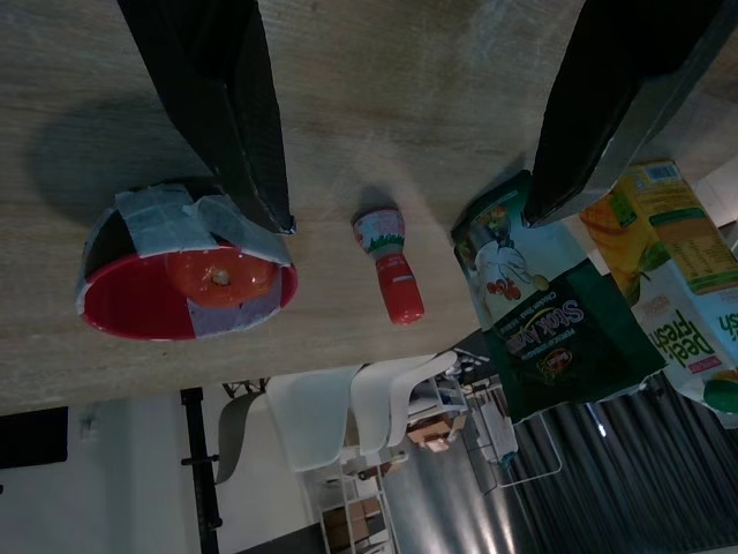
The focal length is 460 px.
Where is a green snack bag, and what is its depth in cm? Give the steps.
Position in the image: (565, 337)
Opposite edges: (471, 203), (594, 400)
Apparent size = √((594 - 471)² + (400 - 203)²) = 232 px
Physical size ≈ 18.4 cm
Distance = focal length × physical size / apparent size = 460 × 18.4 / 232 = 36.5 cm
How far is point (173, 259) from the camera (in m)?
0.277
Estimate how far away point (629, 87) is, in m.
0.067
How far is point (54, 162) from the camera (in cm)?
24.0
